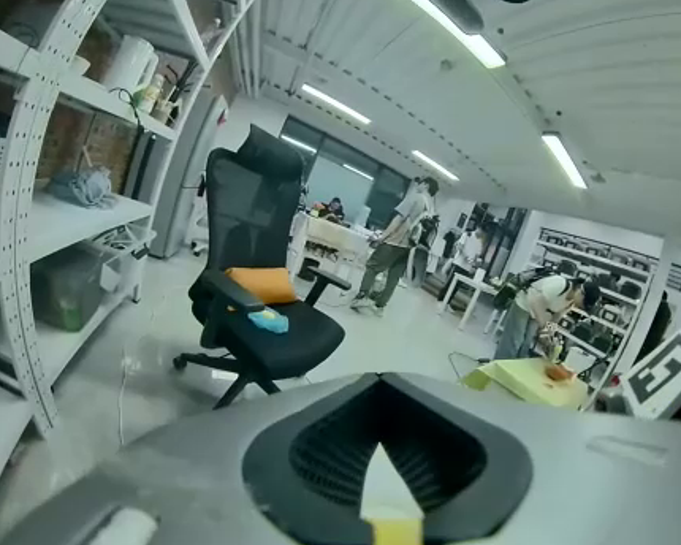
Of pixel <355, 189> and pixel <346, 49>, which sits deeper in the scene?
I'd go with pixel <355, 189>.
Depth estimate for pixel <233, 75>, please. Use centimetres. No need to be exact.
Depth: 309 centimetres.
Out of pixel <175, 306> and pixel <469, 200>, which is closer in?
Pixel <175, 306>, by the look of it.
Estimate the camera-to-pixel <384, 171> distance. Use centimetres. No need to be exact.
Somewhere near 436 centimetres.
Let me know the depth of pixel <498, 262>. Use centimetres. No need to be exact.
Roughly 405 centimetres from the viewpoint.
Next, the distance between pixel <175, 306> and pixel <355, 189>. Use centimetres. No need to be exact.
Straight line: 377 centimetres.
